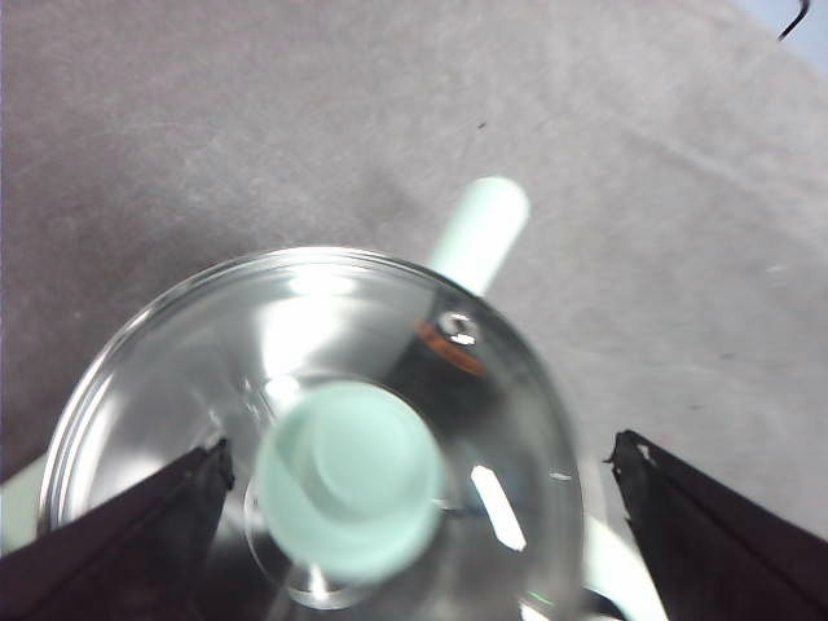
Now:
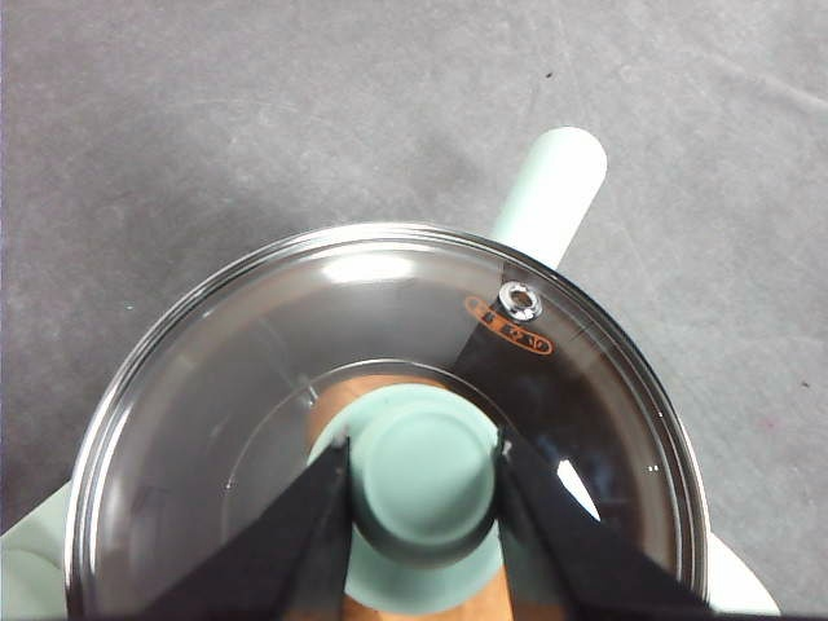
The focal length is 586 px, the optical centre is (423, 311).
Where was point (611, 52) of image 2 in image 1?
[537, 109]
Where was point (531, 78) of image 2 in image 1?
[466, 126]
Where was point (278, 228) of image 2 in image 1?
[227, 246]
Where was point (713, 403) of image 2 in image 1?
[615, 420]
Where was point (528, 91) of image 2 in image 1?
[463, 138]
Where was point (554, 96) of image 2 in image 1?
[486, 144]
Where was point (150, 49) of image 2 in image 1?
[110, 73]
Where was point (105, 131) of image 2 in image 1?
[61, 146]
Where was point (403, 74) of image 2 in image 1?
[351, 114]
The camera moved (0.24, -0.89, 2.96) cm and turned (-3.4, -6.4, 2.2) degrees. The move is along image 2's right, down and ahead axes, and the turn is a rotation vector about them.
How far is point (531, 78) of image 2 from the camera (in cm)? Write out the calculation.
Same point in image 1: (466, 126)
Lens distortion: small
Without the rotation = (466, 126) rotated by (3.4, 6.4, -2.2) degrees = (526, 81)
Shift in x = 526 - 531 = -5 px, too small to triangulate
Depth ~ 40.1 cm
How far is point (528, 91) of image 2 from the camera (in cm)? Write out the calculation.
Same point in image 1: (463, 138)
Lens distortion: small
Without the rotation = (463, 138) rotated by (3.4, 6.4, -2.2) degrees = (523, 94)
Shift in x = 523 - 528 = -5 px, too small to triangulate
Depth ~ 39.6 cm
